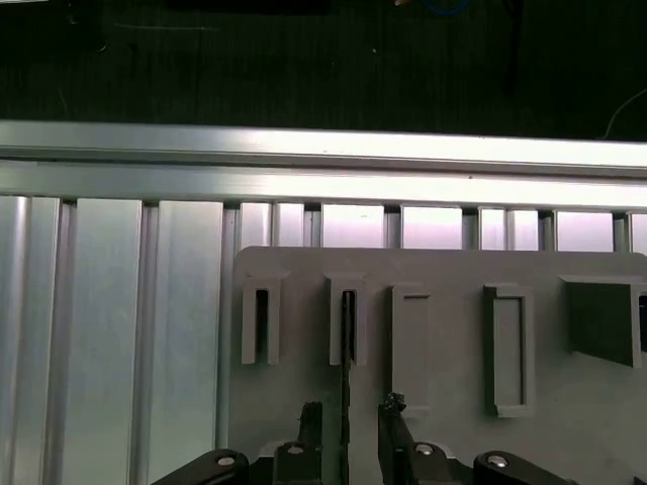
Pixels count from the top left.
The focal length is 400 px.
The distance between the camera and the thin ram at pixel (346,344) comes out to 16.7 cm.
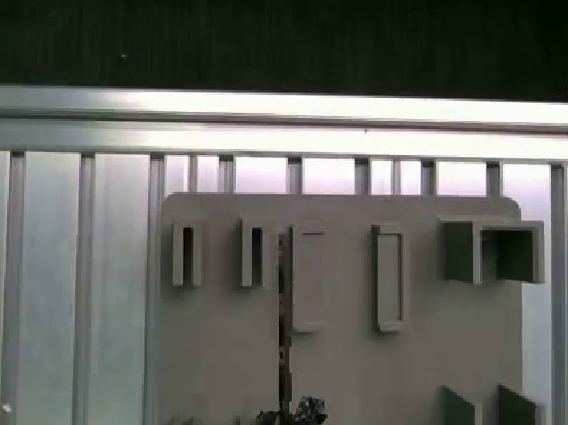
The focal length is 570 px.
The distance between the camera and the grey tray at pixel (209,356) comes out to 31.9 cm.
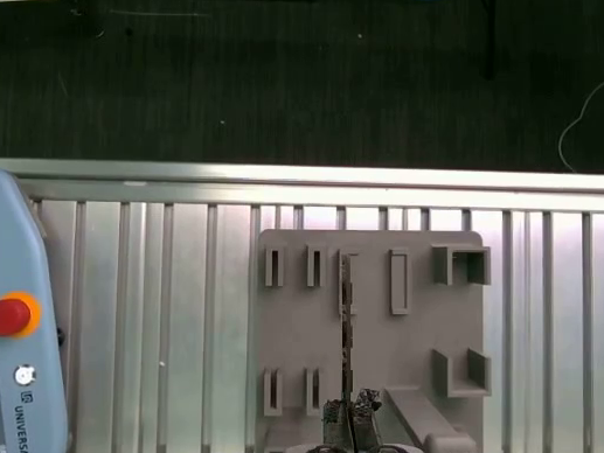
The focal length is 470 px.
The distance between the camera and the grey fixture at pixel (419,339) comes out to 41.8 cm.
